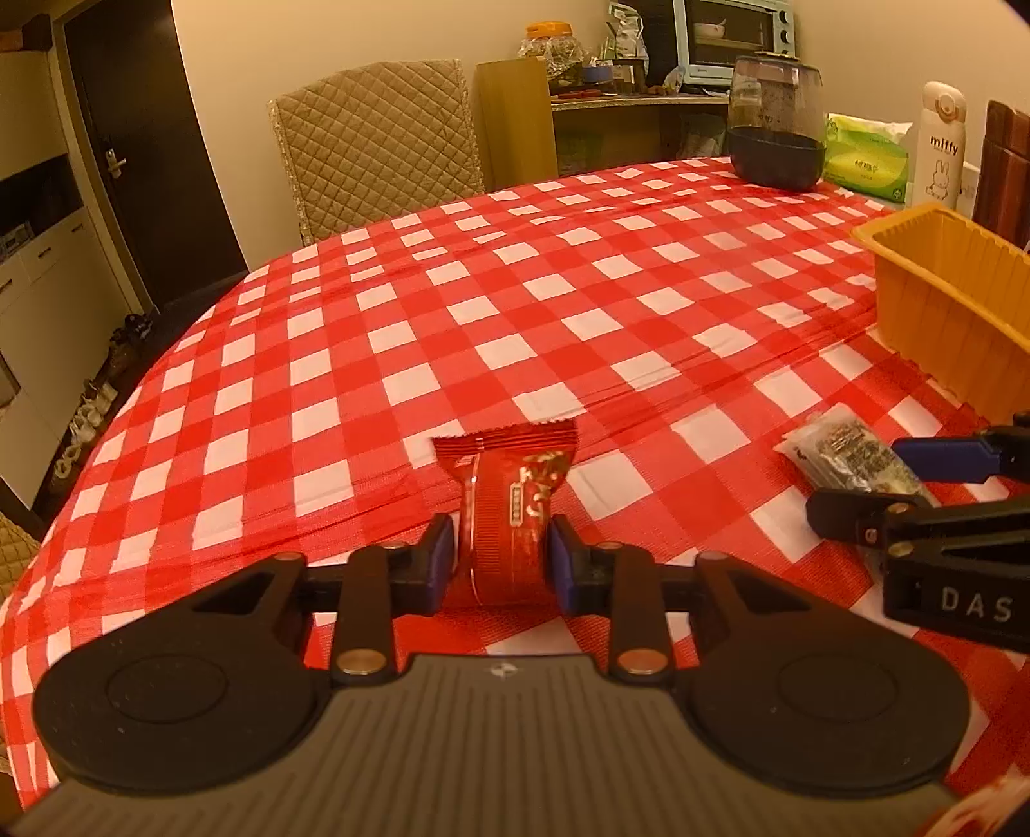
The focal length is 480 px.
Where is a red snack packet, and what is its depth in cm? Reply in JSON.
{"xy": [509, 472], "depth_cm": 14.4}
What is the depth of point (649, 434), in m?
0.20
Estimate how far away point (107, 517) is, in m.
0.20
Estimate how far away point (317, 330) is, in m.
0.31
